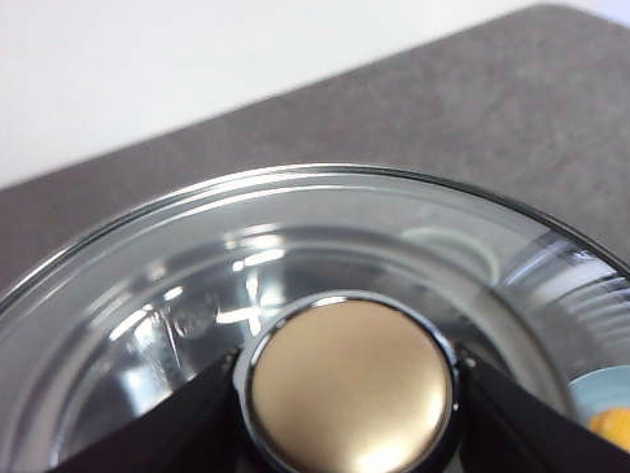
the spot at (456,362) distance from lens: 11.6 centimeters
range to the spot at (609,369): 17.3 centimeters
depth to the knob at (351,407): 9.9 centimeters
the spot at (529,376) depth (from camera): 17.4 centimeters
the spot at (209,398) vs the spot at (532,166) nearer camera: the spot at (209,398)
the spot at (161,17) z-depth: 62.6 centimeters
